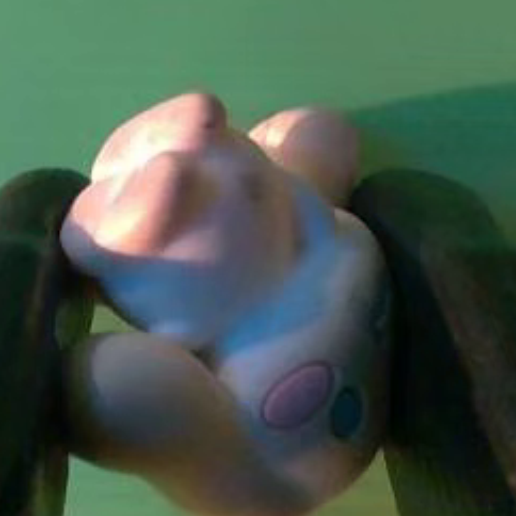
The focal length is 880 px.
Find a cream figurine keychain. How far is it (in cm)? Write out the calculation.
Location: (244, 395)
Endpoints: (118, 312), (387, 312)
Size in the image = 387 - 118 = 269 px
Real size ≈ 2.5 cm
Depth = focal length * real size / size in the image = 880 * 2.5 / 269 = 8.2 cm
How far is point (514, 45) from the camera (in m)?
0.11
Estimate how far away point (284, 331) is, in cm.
7.7
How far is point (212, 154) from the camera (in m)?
0.08
